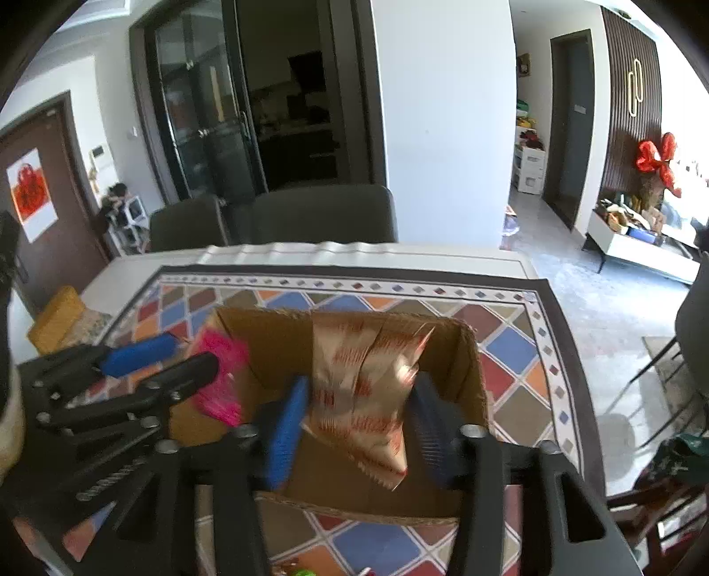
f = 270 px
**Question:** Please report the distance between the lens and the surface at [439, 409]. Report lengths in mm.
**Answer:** 88 mm.

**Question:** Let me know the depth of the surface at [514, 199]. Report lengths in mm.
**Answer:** 2551 mm.

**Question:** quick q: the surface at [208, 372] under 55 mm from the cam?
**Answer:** No.

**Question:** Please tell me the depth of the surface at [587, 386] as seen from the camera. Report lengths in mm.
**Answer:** 270 mm.

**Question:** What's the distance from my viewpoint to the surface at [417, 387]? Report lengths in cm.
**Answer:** 10.1 cm.

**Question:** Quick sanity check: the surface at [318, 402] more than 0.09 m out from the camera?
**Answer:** Yes.

